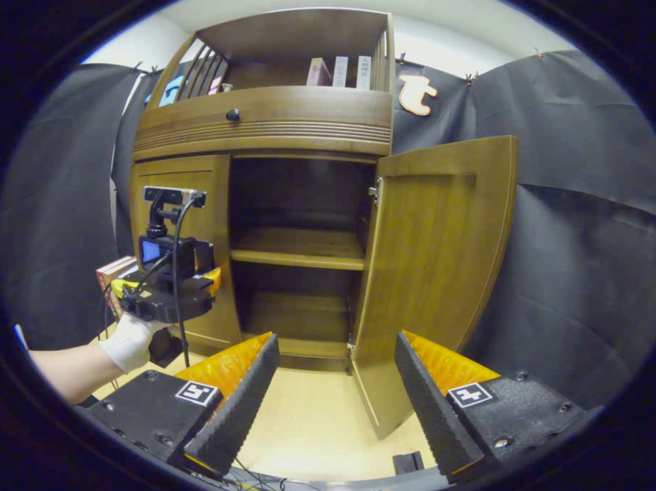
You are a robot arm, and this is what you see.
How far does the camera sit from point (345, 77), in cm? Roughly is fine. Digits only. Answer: 48
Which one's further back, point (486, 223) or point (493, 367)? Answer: point (493, 367)
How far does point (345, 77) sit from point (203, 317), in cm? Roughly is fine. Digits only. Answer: 81
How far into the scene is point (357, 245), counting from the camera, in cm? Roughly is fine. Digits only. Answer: 57
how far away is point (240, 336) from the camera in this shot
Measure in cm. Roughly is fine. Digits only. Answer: 50
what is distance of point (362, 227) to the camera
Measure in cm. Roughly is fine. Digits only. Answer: 56
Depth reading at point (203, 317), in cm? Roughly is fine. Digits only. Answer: 48
